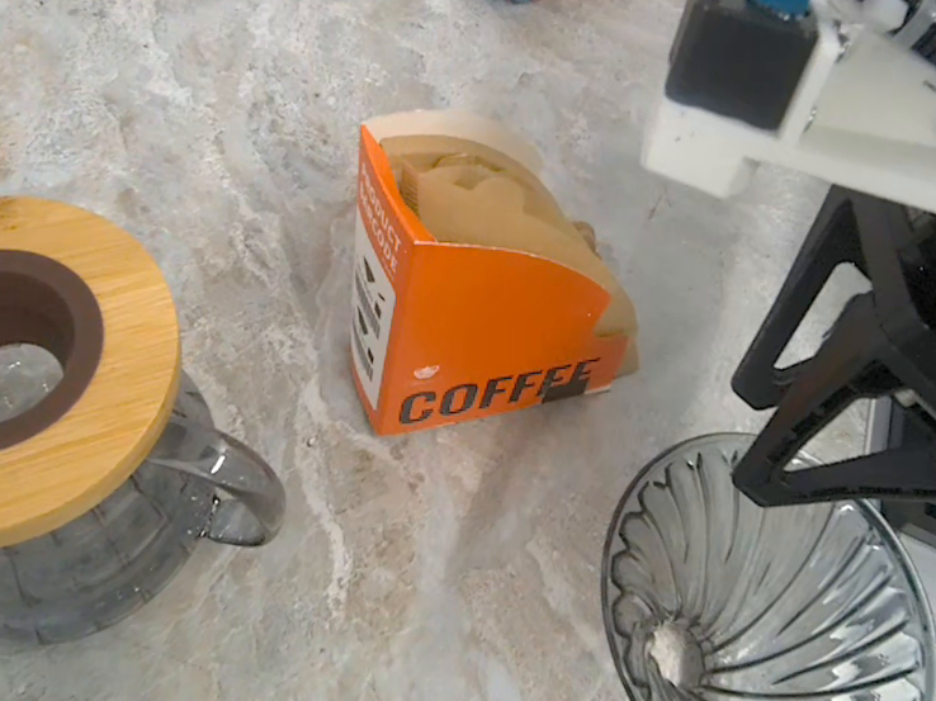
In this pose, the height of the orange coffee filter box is 5 inches.
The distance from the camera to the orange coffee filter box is 12 inches.
